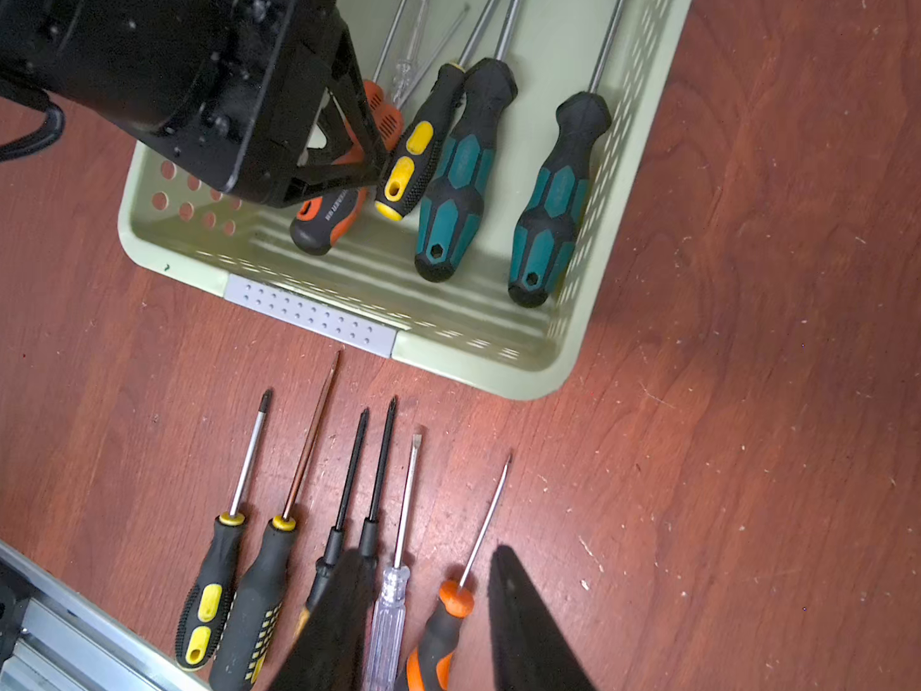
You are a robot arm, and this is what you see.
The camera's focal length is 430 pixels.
* **distance, fingertips to the long screwdriver at x=551, y=220:** 15.7 cm
* **the pale green perforated bin at x=209, y=233 left-right relation to gripper:** left
* **distance, fingertips to the teal-handled screwdriver at x=454, y=201:** 16.2 cm
* **wrist-cam vertical offset from the gripper's centerline to the pale green perforated bin at x=209, y=233:** up 2.7 cm
* **the pale green perforated bin at x=209, y=233 depth along approach from the fingertips:** 17.8 cm
* **in-hand camera vertical offset from the tool axis to the orange-and-black screwdriver at x=420, y=690:** down 16.4 cm
* **end effector lateral offset to the orange-and-black screwdriver at x=420, y=690:** left 1.0 cm
